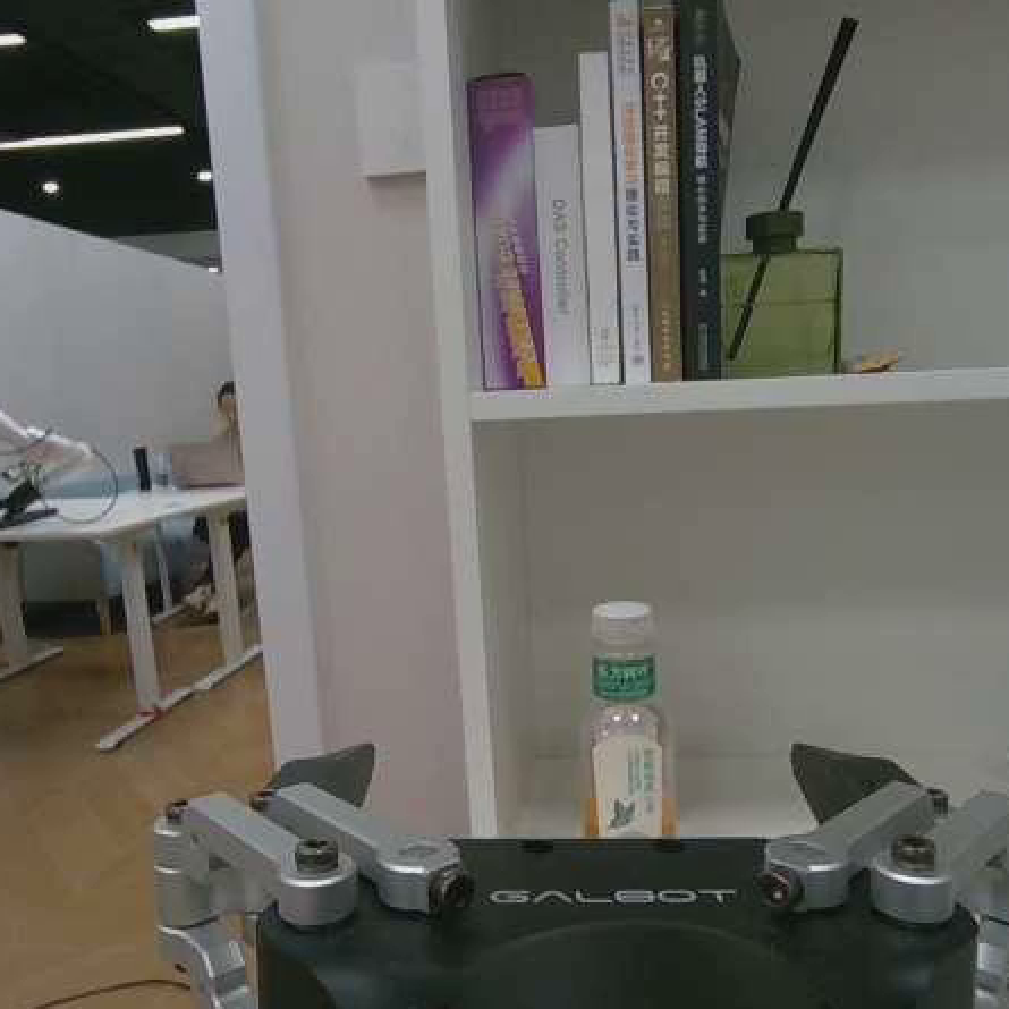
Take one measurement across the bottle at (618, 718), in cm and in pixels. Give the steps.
Real size ~ 4.8 cm
Edges: (588, 720), (663, 717)
Size in pixels = sqrt((663 - 588)**2 + (720 - 717)**2) = 75 px
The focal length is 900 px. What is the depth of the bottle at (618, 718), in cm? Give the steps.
Depth = focal length * real size / size in pixels = 900 * 4.8 / 75 = 57.6 cm
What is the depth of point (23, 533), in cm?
285.4
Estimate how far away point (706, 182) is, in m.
0.573
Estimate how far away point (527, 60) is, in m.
0.739
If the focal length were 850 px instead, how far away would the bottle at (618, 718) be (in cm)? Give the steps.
Depth = focal length * real size / size in pixels = 850 * 4.8 / 75 = 54.4 cm
